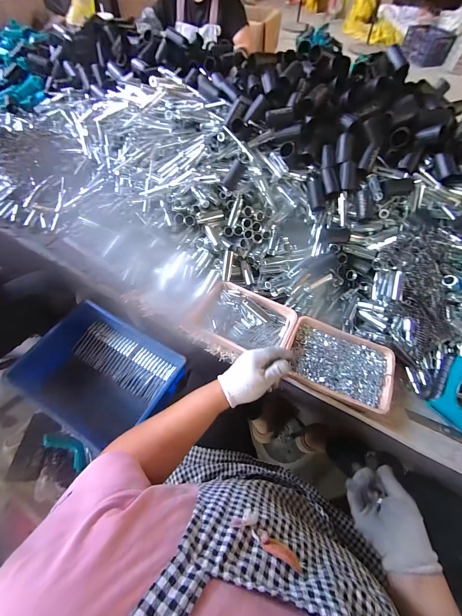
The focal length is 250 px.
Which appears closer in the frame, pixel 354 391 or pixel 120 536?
pixel 120 536

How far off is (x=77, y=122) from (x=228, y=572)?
108.4cm

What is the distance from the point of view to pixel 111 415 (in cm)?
78.5

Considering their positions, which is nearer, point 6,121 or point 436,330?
point 436,330

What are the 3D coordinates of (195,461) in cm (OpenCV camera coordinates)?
(-7.2, 31.4, 51.9)

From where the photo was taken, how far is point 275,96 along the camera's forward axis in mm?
580

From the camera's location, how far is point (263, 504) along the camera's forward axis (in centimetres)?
29.7

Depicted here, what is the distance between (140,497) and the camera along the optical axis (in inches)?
9.16

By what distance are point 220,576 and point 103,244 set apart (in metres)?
0.69

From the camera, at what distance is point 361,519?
386 millimetres

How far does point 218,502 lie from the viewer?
268 mm

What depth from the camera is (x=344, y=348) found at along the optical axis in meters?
0.53

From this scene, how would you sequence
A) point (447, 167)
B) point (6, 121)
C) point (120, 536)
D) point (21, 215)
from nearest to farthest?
point (120, 536) → point (447, 167) → point (21, 215) → point (6, 121)

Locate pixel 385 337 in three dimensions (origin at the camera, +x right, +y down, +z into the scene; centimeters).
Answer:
(32.0, 6.1, 52.5)

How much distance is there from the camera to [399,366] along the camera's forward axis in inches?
20.18

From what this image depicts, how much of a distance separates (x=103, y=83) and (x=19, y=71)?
0.41 meters

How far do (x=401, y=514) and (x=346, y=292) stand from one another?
1.329ft

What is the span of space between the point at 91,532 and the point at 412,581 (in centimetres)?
41.2

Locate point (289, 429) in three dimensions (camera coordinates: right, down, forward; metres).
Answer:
(0.225, 0.468, 0.977)

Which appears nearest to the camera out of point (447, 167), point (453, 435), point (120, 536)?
point (120, 536)

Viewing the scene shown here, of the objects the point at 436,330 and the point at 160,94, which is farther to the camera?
the point at 160,94

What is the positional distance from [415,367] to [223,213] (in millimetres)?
547

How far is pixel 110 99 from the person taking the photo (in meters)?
0.70
